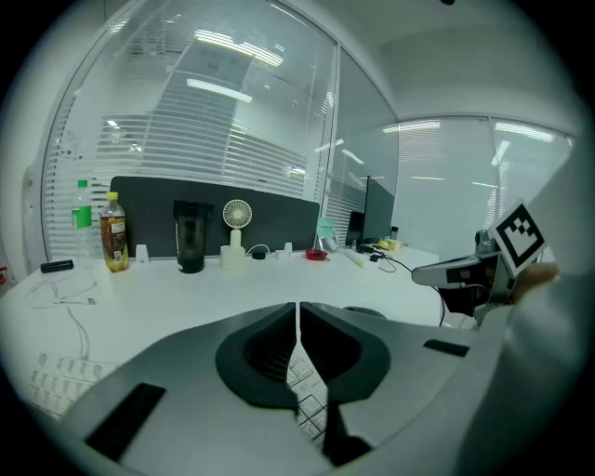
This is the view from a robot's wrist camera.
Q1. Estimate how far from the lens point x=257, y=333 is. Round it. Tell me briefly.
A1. Around 6 centimeters.

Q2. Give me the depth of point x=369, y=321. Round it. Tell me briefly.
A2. Approximately 7 centimeters.

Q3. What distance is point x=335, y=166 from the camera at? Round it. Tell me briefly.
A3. Close to 75 centimeters.

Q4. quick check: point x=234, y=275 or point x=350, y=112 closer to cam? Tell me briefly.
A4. Point x=234, y=275 is closest.

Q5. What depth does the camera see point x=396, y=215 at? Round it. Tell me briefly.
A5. 147 centimeters, roughly.

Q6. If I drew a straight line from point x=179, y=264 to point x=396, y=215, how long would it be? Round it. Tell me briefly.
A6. It's about 193 centimeters.

